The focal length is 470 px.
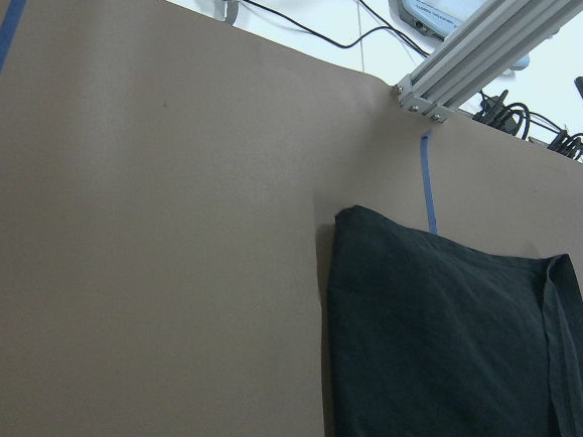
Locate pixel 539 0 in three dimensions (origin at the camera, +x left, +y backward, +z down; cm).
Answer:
(-21.1, -39.4, -18.6)

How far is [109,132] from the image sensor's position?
1.166ft

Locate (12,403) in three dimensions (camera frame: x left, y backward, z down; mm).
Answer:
(156, -264, 104)

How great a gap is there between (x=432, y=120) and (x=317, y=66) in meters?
0.15

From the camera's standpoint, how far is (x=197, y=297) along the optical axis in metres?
0.34

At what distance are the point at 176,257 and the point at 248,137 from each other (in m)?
0.13

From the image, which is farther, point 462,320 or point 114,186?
point 462,320

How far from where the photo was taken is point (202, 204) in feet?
1.21

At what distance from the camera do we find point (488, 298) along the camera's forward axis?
466 mm

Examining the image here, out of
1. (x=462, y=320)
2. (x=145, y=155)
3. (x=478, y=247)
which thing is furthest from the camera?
(x=478, y=247)

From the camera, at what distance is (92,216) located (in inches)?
12.80

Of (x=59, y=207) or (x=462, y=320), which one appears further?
(x=462, y=320)

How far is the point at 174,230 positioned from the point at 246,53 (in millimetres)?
201

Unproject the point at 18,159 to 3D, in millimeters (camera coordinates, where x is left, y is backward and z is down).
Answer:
(184, -318, -40)

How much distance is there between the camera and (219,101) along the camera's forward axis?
1.359 ft

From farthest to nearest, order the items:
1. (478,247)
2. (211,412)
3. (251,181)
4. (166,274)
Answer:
(478,247)
(251,181)
(166,274)
(211,412)

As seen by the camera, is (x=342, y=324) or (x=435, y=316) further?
(x=435, y=316)

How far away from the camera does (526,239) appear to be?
1.777ft

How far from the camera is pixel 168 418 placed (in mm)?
298

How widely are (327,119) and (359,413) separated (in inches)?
10.72

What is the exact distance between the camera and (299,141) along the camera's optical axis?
1.440 ft

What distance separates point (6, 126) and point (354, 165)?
11.49 inches

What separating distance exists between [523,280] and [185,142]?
38.1 centimetres
